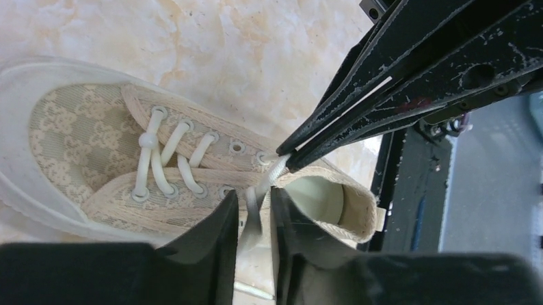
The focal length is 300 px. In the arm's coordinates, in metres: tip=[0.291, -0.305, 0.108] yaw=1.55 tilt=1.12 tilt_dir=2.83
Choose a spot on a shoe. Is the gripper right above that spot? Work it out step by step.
Shoe: pixel (96, 150)
Going straight down, the gripper lands at: (257, 195)
Offset right in the image ≈ -0.072 m
Offset up in the image ≈ 0.024 m
Image right, in the arm's axes = (cos(yaw), sin(yaw)) = (cos(1.55), sin(1.55)) = (0.021, 1.000)
Image up, in the arm's axes = (-sin(yaw), cos(yaw)) = (-1.000, 0.021)
Move = offset right · image right + offset up · image up = -0.072 · (0.021, 1.000) + 0.024 · (-1.000, 0.021) = (-0.026, -0.071) m
Goal = tip + move = (0.291, -0.305) + (-0.026, -0.071) = (0.265, -0.376) m
Length of the move = √((-0.026)² + (-0.071)²) = 0.076 m
Lined up (within 0.02 m)? 0.076 ≥ 0.02, so no
